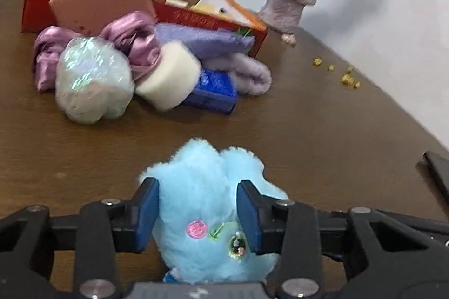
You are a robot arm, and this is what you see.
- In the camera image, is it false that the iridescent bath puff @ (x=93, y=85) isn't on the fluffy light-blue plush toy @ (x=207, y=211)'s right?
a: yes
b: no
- b
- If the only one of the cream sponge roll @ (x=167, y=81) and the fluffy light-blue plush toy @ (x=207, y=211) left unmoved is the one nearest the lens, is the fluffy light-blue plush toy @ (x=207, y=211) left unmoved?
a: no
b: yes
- b
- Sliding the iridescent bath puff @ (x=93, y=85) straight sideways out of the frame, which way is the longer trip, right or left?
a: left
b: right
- b
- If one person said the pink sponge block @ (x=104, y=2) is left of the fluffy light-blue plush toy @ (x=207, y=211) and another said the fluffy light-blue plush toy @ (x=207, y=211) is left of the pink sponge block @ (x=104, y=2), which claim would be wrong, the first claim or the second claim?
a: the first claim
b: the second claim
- b
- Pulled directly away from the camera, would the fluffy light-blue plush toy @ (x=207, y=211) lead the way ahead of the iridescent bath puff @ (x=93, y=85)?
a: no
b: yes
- a
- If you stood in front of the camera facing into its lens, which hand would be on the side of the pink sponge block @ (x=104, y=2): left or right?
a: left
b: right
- b
